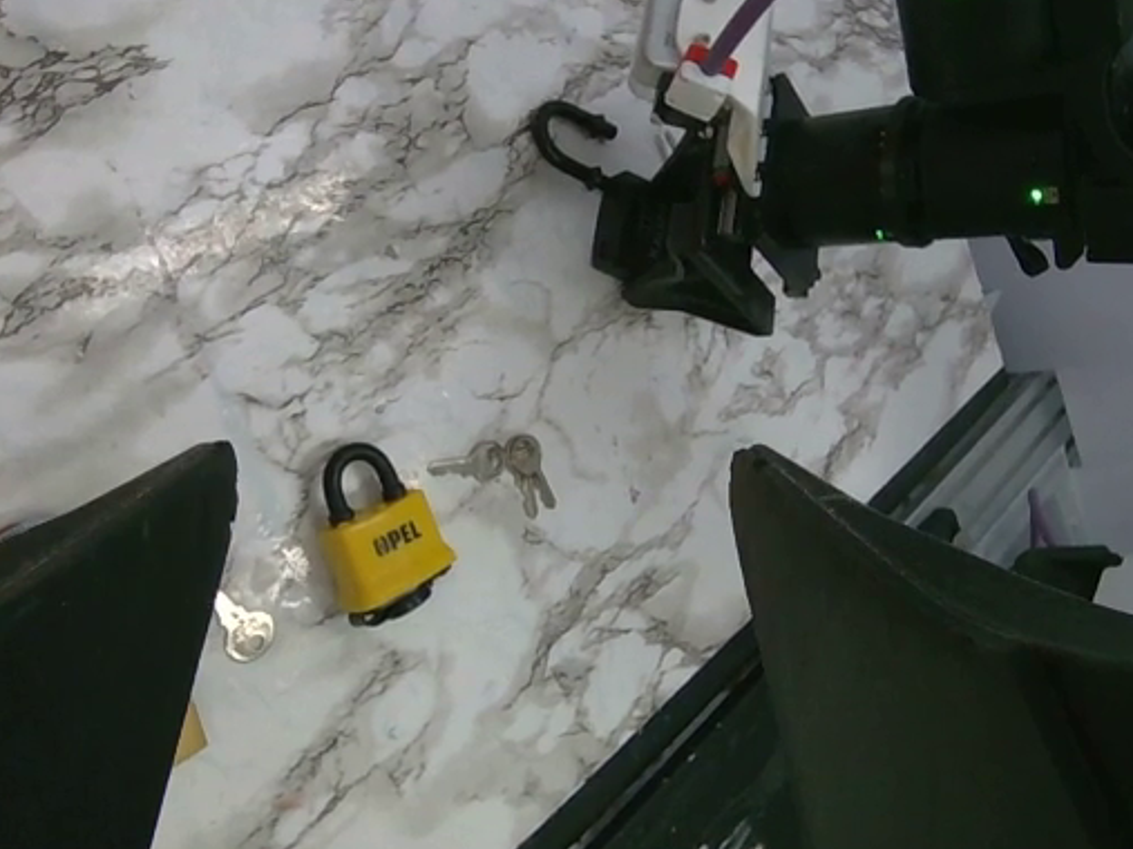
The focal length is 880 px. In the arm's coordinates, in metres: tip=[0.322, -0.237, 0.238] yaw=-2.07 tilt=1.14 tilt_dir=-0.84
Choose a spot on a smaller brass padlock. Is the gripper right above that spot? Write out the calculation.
Smaller brass padlock: at (385, 552)
Going straight down, the gripper lands at: (156, 483)
Gap right in the picture ~ 0.082 m
Gap up in the picture ~ -0.027 m
Picture right, in the arm's axes = (cos(yaw), sin(yaw)) = (cos(-2.07), sin(-2.07)) = (-0.479, -0.878)
Picture up, in the arm's axes = (-sin(yaw), cos(yaw)) = (0.878, -0.479)
Move = gap right * picture right + gap up * picture up = 0.082 * (-0.479, -0.878) + (-0.027) * (0.878, -0.479) = (-0.063, -0.059) m
New position = tip + move = (0.322, -0.237) + (-0.063, -0.059) = (0.259, -0.296) m
Distance to move = sqrt((-0.063)**2 + (-0.059)**2) = 0.086 m
Lined up (within 0.02 m)? 0.086 >= 0.02, so no
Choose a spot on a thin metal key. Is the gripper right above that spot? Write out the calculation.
Thin metal key: at (524, 452)
Going straight down, the gripper lands at: (156, 483)
Gap right in the picture ~ 0.167 m
Gap up in the picture ~ 0.016 m
Picture right, in the arm's axes = (cos(yaw), sin(yaw)) = (cos(-2.07), sin(-2.07)) = (-0.479, -0.878)
Picture up, in the arm's axes = (-sin(yaw), cos(yaw)) = (0.878, -0.479)
Move = gap right * picture right + gap up * picture up = 0.167 * (-0.479, -0.878) + 0.016 * (0.878, -0.479) = (-0.066, -0.154) m
New position = tip + move = (0.322, -0.237) + (-0.066, -0.154) = (0.256, -0.391) m
Distance to move = sqrt((-0.066)**2 + (-0.154)**2) = 0.168 m
Lined up (within 0.02 m)? 0.168 >= 0.02, so no
